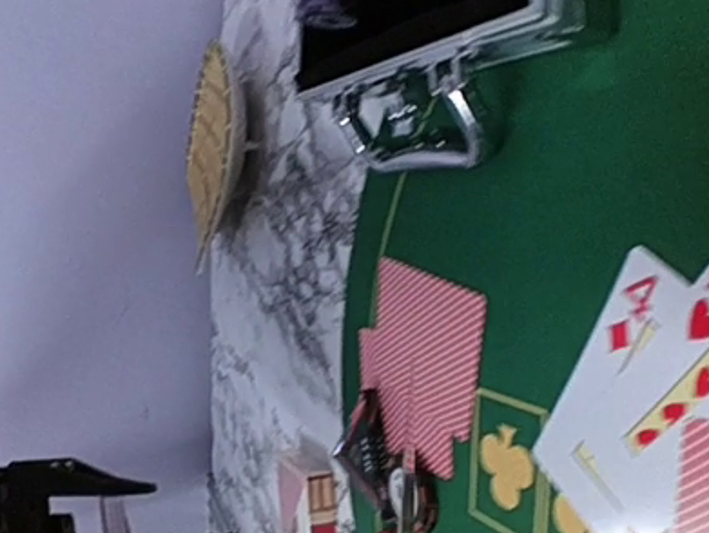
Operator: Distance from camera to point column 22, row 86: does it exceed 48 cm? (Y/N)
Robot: Y
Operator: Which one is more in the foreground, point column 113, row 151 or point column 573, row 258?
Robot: I'd say point column 573, row 258.
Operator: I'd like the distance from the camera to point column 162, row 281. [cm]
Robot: Estimated at 72.8 cm.
